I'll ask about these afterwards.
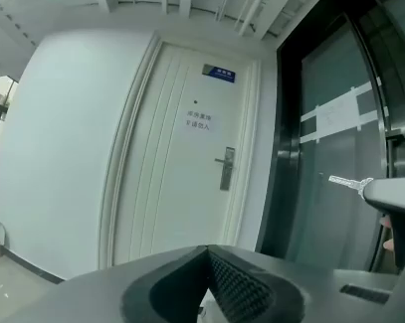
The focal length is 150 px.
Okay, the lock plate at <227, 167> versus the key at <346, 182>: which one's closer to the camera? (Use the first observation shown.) the key
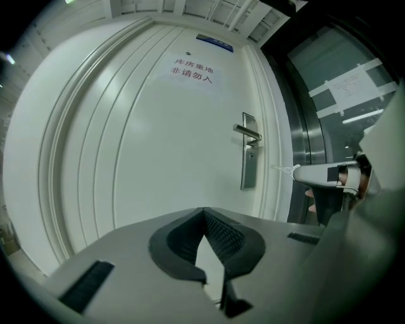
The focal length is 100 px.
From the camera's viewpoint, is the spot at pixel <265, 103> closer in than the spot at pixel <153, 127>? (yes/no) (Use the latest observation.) no
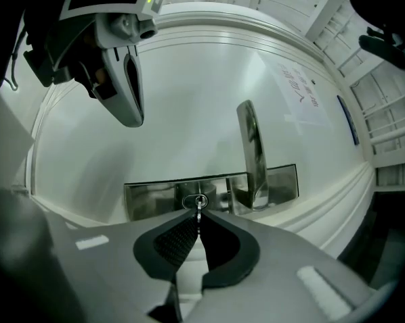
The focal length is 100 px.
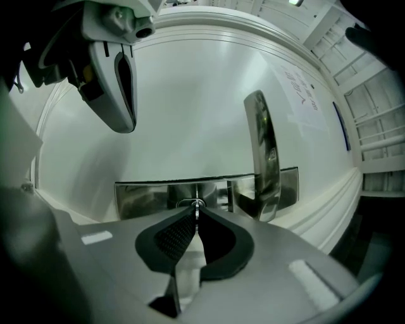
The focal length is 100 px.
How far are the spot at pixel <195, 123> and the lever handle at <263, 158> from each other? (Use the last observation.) 112 mm
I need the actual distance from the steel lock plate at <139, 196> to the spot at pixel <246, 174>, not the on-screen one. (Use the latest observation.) 165 mm
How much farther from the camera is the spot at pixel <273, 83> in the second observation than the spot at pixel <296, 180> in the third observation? 319 mm
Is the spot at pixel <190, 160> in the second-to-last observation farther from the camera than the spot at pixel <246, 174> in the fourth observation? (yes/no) yes
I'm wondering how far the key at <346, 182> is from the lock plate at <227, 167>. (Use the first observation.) 780 mm
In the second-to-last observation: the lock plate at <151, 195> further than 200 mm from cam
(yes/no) no
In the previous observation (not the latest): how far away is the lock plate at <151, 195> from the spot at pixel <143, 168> 49 mm
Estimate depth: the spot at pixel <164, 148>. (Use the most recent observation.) 140 mm
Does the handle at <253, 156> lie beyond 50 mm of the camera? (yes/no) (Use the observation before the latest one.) yes
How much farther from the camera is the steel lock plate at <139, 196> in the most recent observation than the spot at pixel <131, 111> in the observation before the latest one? 26 mm
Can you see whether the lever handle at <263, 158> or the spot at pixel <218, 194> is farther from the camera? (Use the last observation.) the spot at pixel <218, 194>
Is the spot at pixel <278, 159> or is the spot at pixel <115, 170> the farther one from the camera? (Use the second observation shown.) the spot at pixel <278, 159>
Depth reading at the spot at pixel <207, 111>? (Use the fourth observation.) 150 mm
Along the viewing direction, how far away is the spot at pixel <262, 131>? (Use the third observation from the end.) 379 mm
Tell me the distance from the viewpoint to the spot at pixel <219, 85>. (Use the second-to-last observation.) 192 mm
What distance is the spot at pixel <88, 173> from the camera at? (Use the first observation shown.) 943 mm
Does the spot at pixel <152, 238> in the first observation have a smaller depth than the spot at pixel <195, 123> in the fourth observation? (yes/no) no
